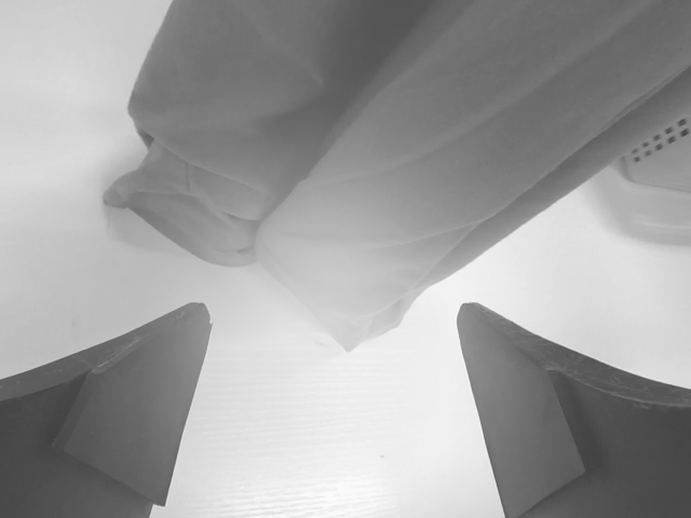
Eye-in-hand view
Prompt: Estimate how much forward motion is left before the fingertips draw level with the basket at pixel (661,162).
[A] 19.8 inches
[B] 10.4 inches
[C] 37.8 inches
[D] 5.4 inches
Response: [B]

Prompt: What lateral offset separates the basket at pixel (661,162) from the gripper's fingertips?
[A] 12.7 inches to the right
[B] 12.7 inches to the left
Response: [A]

